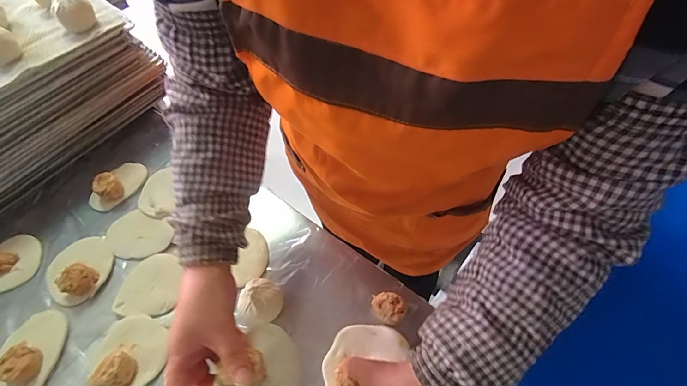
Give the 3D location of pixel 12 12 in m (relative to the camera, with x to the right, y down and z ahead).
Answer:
(-0.542, -0.295, 0.581)

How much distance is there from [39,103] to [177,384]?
482 mm

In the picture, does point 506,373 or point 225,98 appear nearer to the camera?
point 506,373

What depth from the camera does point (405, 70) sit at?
8.29 inches

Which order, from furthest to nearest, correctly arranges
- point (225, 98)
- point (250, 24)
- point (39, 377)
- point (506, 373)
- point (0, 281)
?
1. point (0, 281)
2. point (39, 377)
3. point (225, 98)
4. point (506, 373)
5. point (250, 24)

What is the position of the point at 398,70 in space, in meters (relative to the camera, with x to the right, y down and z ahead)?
(0.033, -0.073, 0.212)

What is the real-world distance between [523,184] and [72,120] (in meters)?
0.66

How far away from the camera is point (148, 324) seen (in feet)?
1.50

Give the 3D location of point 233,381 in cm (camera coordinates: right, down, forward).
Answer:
(-9.6, 16.5, 30.9)

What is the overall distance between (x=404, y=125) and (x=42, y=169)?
63.1cm

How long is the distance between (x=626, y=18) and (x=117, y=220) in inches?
24.71

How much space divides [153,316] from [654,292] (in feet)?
2.46

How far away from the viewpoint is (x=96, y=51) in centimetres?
55.0

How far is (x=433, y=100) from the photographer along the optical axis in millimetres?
211

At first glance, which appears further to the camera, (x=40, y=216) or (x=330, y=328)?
(x=40, y=216)

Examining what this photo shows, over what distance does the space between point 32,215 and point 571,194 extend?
72.8 cm

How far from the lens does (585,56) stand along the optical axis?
17.6 cm

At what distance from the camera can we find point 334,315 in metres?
0.45

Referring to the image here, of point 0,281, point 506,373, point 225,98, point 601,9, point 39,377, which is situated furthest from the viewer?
point 0,281

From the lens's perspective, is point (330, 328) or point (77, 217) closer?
point (330, 328)

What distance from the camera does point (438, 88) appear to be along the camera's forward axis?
0.672 feet

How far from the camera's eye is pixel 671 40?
0.16m

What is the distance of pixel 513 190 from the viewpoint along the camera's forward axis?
310 mm
